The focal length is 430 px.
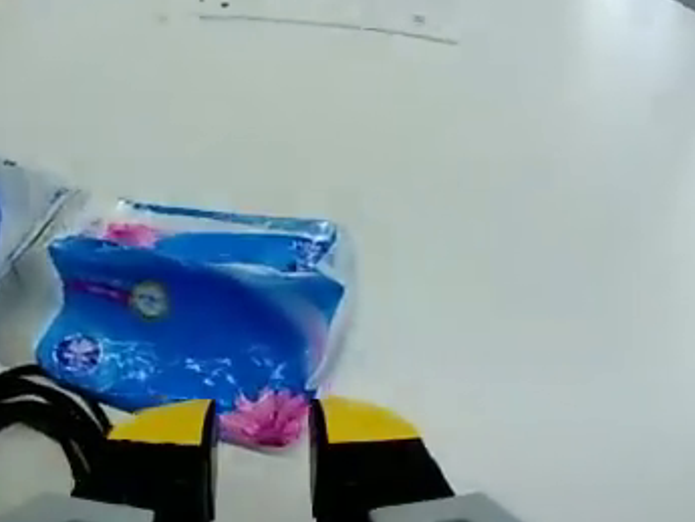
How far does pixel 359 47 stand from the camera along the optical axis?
332mm

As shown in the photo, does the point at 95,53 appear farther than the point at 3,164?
Yes

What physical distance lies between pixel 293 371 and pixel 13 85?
14.69 inches

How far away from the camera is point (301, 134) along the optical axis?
0.264 meters

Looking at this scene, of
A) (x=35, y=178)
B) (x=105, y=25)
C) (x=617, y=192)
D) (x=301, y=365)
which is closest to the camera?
(x=301, y=365)

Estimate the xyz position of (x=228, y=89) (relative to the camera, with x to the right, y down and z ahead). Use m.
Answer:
(-0.084, -0.125, 0.286)

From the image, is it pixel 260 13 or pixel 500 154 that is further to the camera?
pixel 260 13

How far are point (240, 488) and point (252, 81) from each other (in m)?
0.269

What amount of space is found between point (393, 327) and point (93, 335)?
0.140 meters

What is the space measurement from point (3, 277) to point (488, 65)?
1.282 ft

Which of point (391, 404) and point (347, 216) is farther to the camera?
point (347, 216)

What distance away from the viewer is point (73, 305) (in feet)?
0.564

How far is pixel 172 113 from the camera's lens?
0.268 metres

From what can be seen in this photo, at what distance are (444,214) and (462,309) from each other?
0.059 m

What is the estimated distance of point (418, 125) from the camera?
0.278 m

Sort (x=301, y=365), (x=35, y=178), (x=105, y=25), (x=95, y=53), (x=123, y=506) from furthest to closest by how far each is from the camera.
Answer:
(x=105, y=25) > (x=95, y=53) > (x=35, y=178) > (x=301, y=365) > (x=123, y=506)

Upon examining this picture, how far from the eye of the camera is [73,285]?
0.168 metres

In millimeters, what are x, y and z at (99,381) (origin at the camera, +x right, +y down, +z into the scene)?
(-106, 57, 161)

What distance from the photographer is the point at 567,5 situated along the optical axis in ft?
1.530

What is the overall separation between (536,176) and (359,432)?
0.229 meters

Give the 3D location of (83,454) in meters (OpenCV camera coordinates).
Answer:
(-0.106, 0.088, 0.144)

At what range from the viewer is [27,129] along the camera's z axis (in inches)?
9.91

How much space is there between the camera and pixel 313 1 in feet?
1.258
